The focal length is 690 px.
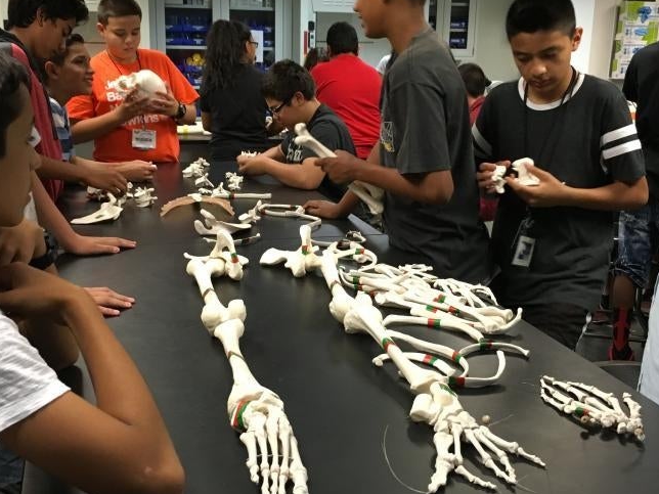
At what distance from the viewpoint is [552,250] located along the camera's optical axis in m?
2.02

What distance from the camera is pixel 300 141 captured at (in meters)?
2.69

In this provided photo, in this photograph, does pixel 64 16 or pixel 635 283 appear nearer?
pixel 64 16

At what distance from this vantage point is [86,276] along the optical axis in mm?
1762

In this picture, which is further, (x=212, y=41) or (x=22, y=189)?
(x=212, y=41)

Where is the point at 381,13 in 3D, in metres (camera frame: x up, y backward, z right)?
(0.74, -2.18, 0.16)

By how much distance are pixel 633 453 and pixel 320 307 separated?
2.46ft

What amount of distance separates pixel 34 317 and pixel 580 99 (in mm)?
1582

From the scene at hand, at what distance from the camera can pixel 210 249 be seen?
2.03 metres

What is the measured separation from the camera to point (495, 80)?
892 centimetres

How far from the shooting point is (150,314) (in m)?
1.50

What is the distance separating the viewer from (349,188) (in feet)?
7.75

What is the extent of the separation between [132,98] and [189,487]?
2.40 metres

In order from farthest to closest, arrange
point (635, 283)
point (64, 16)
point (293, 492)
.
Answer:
point (635, 283), point (64, 16), point (293, 492)

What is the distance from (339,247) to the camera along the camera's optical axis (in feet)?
6.49

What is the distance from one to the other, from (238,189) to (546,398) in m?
2.00

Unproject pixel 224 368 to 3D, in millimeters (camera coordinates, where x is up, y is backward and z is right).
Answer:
(-216, -1236, -187)

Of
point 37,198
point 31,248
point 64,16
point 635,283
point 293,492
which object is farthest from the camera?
point 635,283

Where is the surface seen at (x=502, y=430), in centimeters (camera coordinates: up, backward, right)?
(-27, -104, 26)

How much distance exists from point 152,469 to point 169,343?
55 cm

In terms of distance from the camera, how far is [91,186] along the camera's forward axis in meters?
2.62

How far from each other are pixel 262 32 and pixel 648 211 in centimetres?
553

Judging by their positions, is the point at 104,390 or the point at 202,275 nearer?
the point at 104,390
